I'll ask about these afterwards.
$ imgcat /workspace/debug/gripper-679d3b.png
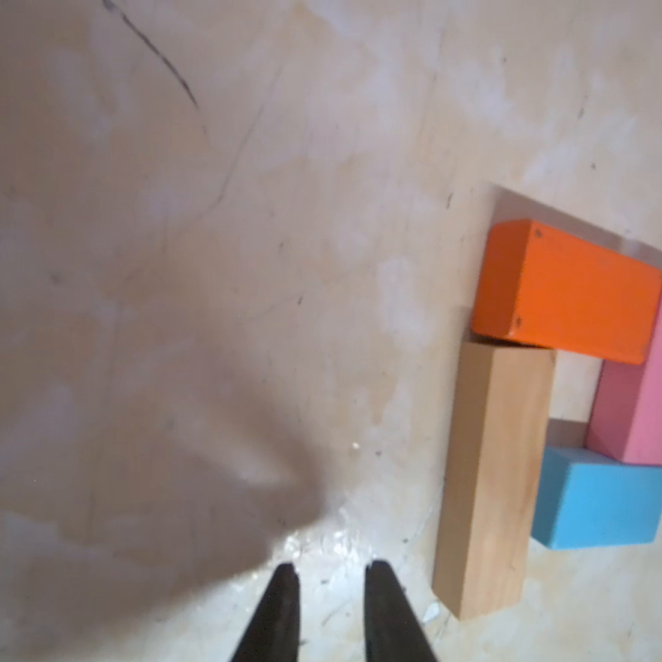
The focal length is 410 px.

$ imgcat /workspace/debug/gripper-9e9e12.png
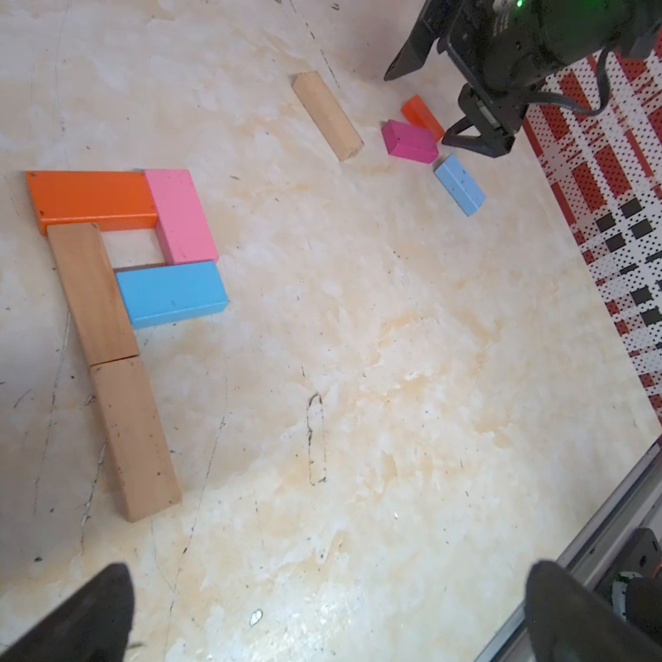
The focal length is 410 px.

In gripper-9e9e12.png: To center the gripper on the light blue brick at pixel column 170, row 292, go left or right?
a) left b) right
a

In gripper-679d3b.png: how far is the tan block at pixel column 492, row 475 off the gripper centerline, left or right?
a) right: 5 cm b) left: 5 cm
a

